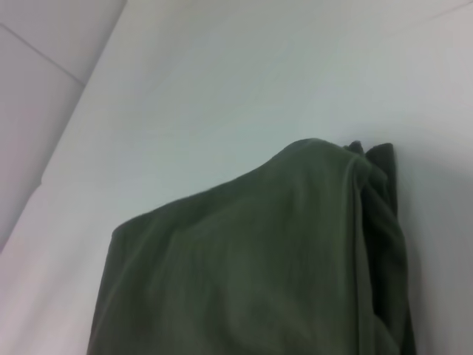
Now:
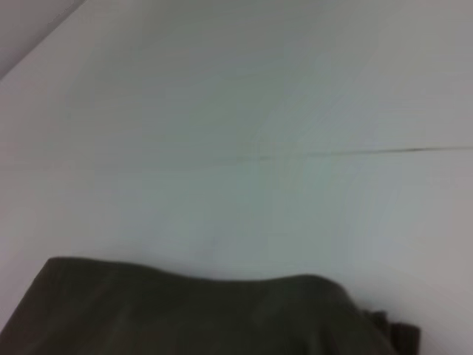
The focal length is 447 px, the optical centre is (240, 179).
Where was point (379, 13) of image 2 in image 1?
out of view
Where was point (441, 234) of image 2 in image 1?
out of view
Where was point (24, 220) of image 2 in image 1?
[141, 184]
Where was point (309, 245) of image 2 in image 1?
[401, 119]
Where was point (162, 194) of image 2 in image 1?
[249, 124]
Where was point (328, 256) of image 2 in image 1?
[423, 122]
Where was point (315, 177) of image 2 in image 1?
[392, 54]
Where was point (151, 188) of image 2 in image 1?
[238, 122]
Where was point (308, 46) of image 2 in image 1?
out of view
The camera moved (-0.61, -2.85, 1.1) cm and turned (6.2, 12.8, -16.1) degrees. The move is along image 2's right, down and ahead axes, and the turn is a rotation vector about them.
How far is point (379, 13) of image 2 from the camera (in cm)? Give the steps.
Same point in image 1: out of view, so can't triangulate
Depth ≈ 47.7 cm
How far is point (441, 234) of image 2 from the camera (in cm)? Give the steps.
Same point in image 1: out of view, so can't triangulate
Depth ≈ 26.1 cm
